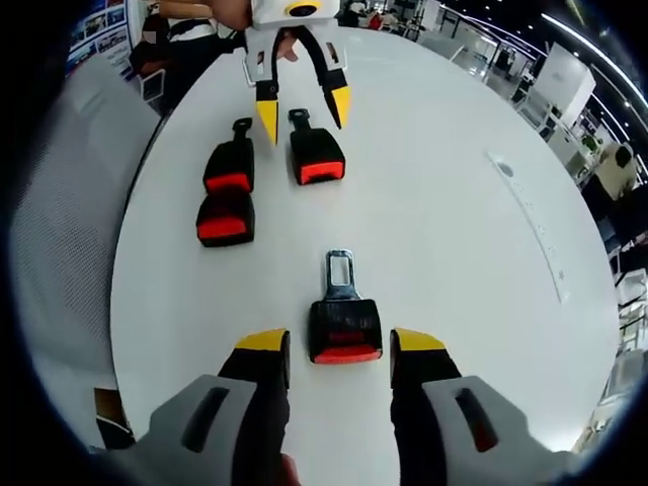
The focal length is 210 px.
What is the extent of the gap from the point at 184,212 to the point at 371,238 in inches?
7.76

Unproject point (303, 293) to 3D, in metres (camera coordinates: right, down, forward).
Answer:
(-0.022, 0.041, 0.168)

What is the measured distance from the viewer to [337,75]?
0.581 ft

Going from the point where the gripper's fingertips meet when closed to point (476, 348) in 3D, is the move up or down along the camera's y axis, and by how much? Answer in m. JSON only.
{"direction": "down", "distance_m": 0.042}

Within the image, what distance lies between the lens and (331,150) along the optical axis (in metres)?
0.205

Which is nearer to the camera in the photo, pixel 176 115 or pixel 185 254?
pixel 185 254

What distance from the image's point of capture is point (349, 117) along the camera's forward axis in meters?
0.292

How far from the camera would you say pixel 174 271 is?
16.2 centimetres

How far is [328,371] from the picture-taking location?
14.2cm

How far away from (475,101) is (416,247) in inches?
27.13

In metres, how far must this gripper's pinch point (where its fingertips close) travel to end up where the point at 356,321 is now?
0.020

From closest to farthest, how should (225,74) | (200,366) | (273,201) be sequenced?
(200,366) < (273,201) < (225,74)

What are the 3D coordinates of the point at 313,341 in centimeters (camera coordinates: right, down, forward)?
(-1.2, 6.7, 13.5)

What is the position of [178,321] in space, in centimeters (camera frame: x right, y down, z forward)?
(-13.2, 6.9, 14.3)

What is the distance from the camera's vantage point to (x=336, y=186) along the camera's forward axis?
0.223 metres

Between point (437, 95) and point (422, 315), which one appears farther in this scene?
point (437, 95)

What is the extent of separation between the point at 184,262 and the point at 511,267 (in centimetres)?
37.1

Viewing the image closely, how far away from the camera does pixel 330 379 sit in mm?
139

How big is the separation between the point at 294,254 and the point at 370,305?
78 mm

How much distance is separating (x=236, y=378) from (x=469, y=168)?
37.6cm

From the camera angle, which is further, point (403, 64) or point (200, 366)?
point (403, 64)

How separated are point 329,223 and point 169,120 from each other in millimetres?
386

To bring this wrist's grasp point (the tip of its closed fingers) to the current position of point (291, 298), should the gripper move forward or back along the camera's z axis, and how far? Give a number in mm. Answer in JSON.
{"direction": "forward", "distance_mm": 40}

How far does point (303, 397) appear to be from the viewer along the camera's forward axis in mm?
130

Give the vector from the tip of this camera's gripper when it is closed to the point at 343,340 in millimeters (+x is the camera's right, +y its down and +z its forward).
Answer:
(4, 3, 5)

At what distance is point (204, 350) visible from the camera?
0.136 meters

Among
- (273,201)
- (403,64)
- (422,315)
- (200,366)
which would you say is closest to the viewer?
(200,366)
